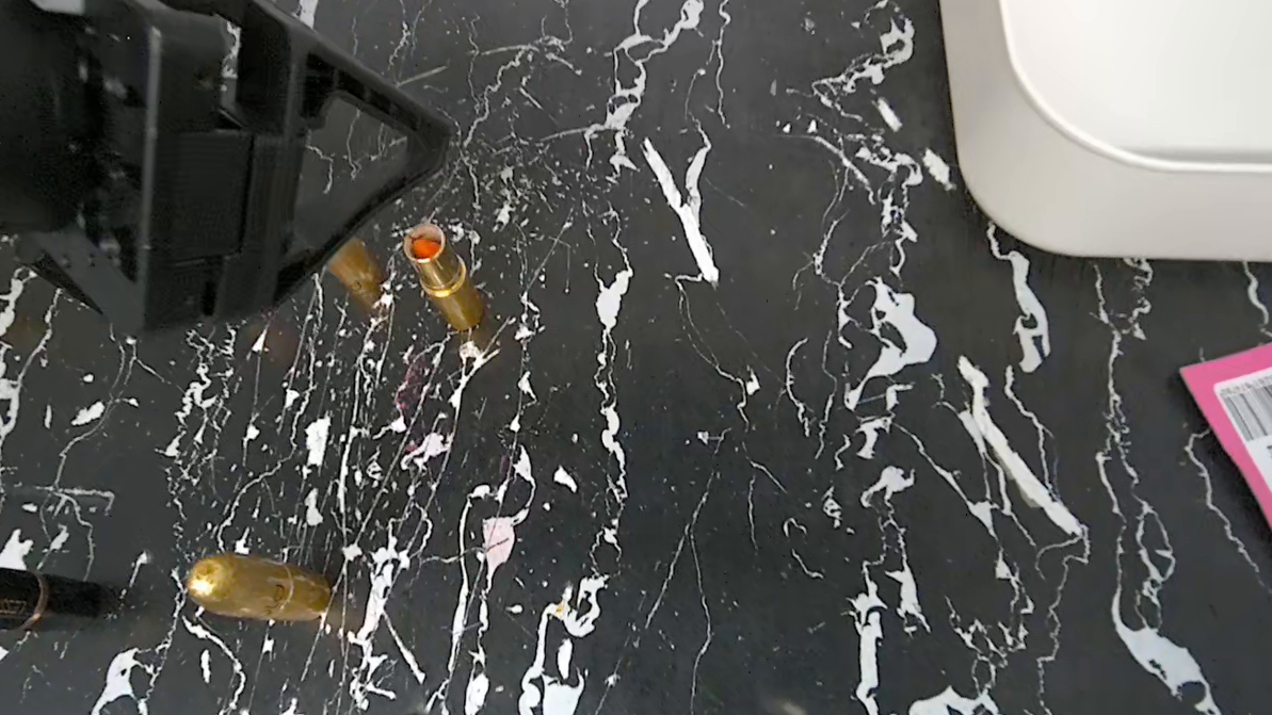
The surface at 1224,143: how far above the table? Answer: 0.0 cm
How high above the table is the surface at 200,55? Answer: 19.4 cm
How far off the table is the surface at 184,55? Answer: 19.5 cm
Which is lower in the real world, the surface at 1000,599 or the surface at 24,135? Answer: the surface at 1000,599
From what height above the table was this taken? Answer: 29.2 cm
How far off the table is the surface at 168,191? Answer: 18.1 cm
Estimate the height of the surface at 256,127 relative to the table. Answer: 17.7 cm
